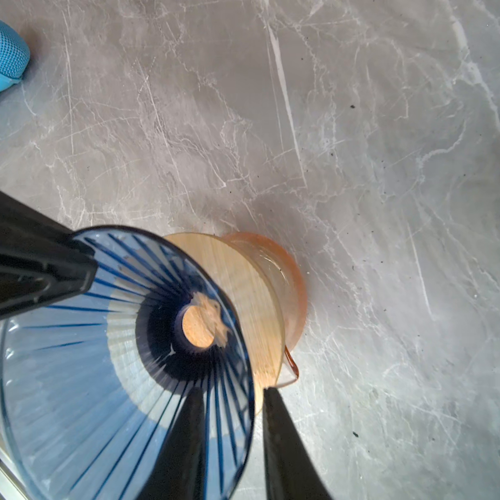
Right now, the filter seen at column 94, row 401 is three inches from the gripper tips.
